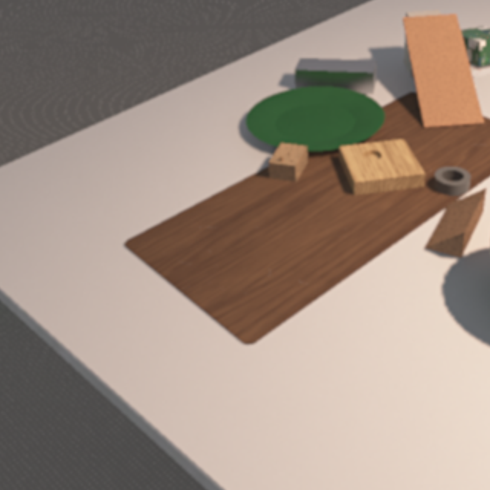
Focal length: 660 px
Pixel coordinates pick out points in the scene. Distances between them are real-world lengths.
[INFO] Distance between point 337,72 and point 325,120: 13.0 cm
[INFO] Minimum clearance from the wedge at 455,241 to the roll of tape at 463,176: 2.2 cm
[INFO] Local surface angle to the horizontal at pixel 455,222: 40°
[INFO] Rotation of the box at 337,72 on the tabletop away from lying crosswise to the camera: 16°
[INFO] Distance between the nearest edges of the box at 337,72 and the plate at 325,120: 1.2 cm
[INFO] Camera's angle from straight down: 52°
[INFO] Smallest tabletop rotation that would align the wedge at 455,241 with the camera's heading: 35°
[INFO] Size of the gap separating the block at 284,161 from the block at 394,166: 5.1 cm
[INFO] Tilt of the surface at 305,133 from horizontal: 2°
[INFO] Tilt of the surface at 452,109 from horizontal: 27°
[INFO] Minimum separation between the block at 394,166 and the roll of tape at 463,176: 1.5 cm
